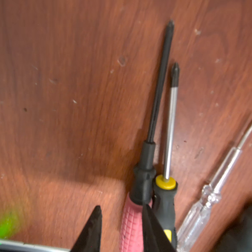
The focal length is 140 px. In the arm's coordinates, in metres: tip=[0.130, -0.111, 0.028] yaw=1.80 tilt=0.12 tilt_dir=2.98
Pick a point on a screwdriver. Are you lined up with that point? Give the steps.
Screwdriver: pixel (132, 220)
Where the gripper would land: (120, 185)
Error right in the image ~ 0.008 m
Error up in the image ~ -0.014 m
Image right, in the arm's axes = (cos(yaw), sin(yaw)) = (cos(1.80), sin(1.80)) = (-0.227, 0.974)
Image up, in the arm's axes = (-sin(yaw), cos(yaw)) = (-0.974, -0.227)
Move = error right * image right + error up * image up = 0.008 * (-0.227, 0.974) + (-0.014) * (-0.974, -0.227) = (0.012, 0.011) m
Target = tip + move = (0.130, -0.111) + (0.012, 0.011) = (0.142, -0.100) m
Length of the move = sqrt(0.012**2 + 0.011**2) = 0.016 m
Lined up (within 0.02 m)? 0.016 < 0.02, so yes
